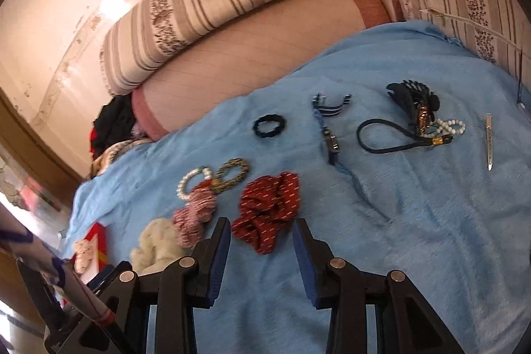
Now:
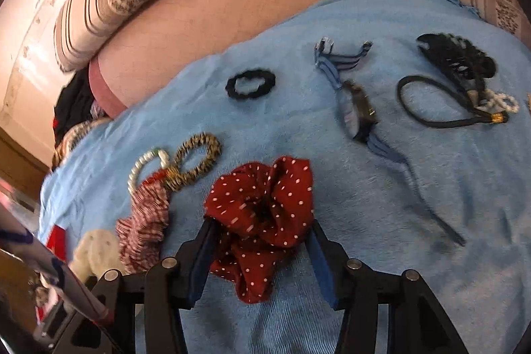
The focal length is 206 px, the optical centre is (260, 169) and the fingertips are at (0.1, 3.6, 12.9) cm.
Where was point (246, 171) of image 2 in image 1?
[264, 178]
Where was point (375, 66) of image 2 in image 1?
[352, 112]
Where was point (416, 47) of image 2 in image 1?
[386, 93]
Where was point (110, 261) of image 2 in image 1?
[169, 239]
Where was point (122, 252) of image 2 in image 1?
[179, 231]
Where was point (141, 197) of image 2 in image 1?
[194, 195]
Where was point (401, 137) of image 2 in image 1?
[355, 161]
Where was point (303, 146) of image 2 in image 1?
[298, 166]
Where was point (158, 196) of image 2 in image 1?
[207, 194]
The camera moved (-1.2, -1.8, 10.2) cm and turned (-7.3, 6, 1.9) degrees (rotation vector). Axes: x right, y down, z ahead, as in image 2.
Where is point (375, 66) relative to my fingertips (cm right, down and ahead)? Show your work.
In image 1: (352, 112)
Lens distortion: too large to triangulate
Estimated depth ≈ 15.3 cm
Right of the camera ≈ 10.7 cm
Down from the camera ≈ -9.6 cm
Offset = (right, down, depth) - fingertips = (10.7, -9.6, 15.3) - (0.1, 3.6, 12.9) = (10.6, -13.2, 2.4) cm
If I closed now, would that point be between the fingertips? no
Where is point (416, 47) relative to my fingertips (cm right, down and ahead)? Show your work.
In image 1: (386, 93)
Lens distortion: too large to triangulate
Estimated depth ≈ 14.3 cm
Right of the camera ≈ 16.7 cm
Down from the camera ≈ -13.1 cm
Offset = (right, down, depth) - fingertips = (16.7, -13.1, 14.3) - (0.1, 3.6, 12.9) = (16.6, -16.7, 1.4) cm
If I closed now, would that point be between the fingertips? no
